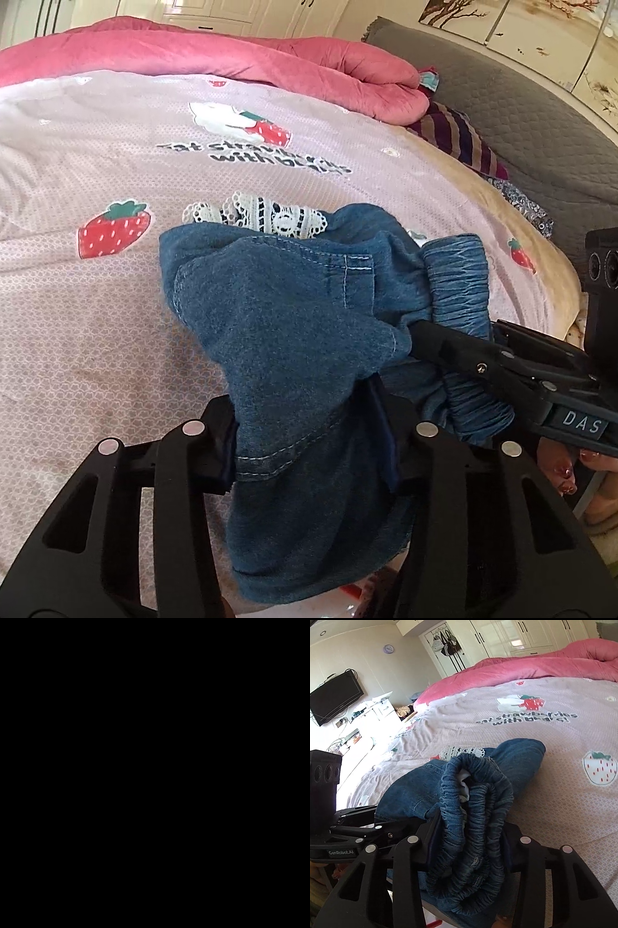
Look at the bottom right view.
What's the distance to the ruched waistband at [482, 809] from the camera position, in feet? Leave out the unit. Answer: 0.3
Where along the depth axis is the surface at [377, 685], counting from the camera, in feet? Leave out the unit. Answer: 5.4
From where this photo was taken, how far away is the cluttered white cabinet at [375, 712], in feet? Leave out the unit. Answer: 4.7
How far back from the lens is the surface at [365, 686], in feet? Leave out the unit. Answer: 4.8
Estimate the camera's range to the surface at [400, 734]. (Unit: feet) Leave out the unit. Answer: 2.3
Is the surface at [382, 715] nearer the camera than the surface at [486, 706] is? True or false? Answer: False.
closest to cam between the surface at [443, 871] and the surface at [364, 753]? Answer: surface at [443, 871]
